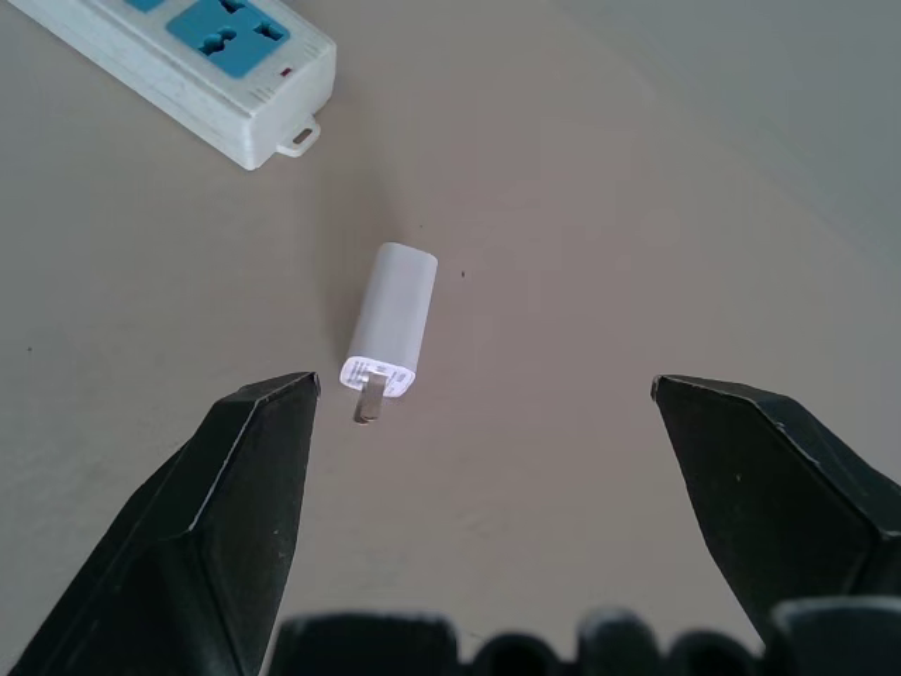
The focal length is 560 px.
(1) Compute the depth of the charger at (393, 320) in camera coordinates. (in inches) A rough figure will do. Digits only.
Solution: 8
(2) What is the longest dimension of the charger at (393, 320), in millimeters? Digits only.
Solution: 68
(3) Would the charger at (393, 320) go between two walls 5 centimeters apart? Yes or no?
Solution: yes
